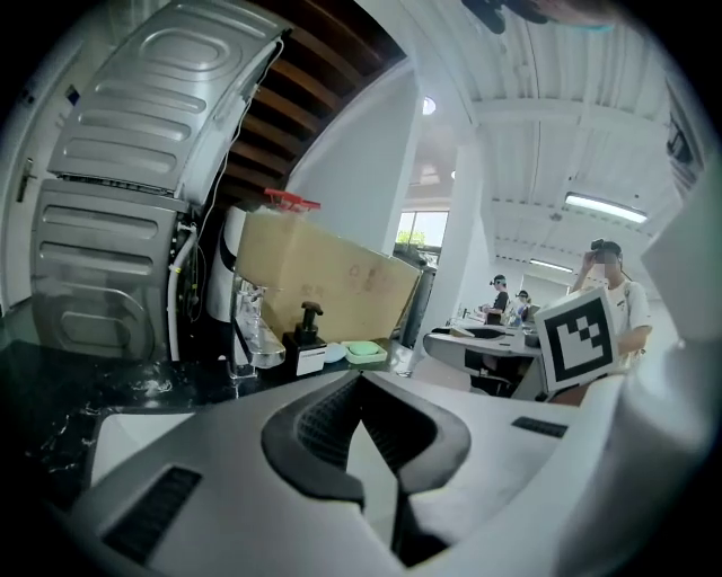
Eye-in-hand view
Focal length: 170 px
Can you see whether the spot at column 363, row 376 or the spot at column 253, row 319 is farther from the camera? The spot at column 253, row 319
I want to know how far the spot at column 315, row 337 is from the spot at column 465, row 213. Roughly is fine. 1614 mm
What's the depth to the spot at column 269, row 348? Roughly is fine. 169 mm
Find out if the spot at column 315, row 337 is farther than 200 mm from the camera Yep
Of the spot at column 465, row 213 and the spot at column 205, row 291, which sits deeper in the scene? The spot at column 465, row 213
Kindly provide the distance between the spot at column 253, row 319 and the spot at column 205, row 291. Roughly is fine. 1186 mm
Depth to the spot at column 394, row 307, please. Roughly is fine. 603 mm
